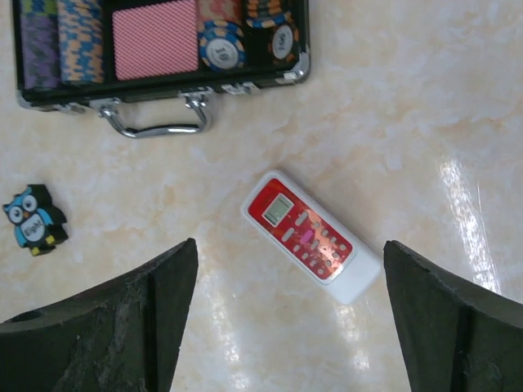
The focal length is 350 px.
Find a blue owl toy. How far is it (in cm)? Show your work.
Position in the image: (37, 218)
Edge pixels: (18, 194), (54, 248)
Span in pixels = √((54 − 18)² + (248 − 194)²) = 65 px
Real span ≈ 7.0 cm
Distance = focal length × real span ÷ span in pixels = 350 × 7.0 ÷ 65 = 37.7 cm
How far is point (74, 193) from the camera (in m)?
0.386
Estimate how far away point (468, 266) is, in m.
0.296
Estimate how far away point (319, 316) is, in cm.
32.8
